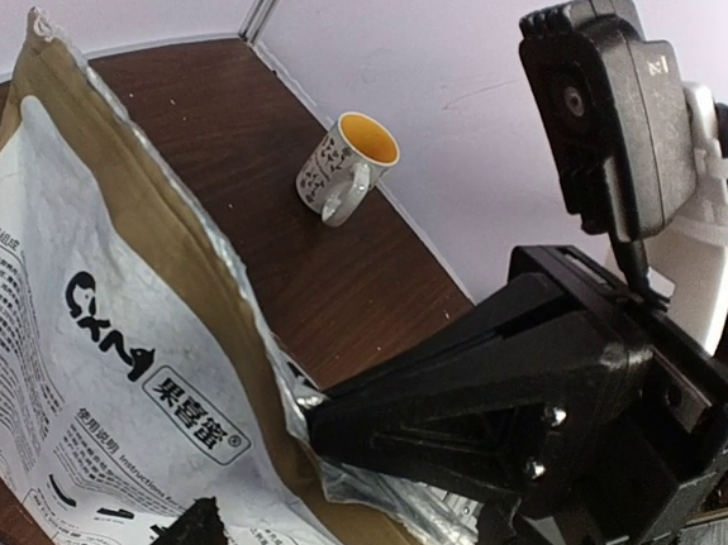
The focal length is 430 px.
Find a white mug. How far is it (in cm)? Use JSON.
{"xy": [343, 157], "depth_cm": 47.1}
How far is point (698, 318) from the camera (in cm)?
8.4
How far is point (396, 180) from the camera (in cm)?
68.4
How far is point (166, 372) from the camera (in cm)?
12.4
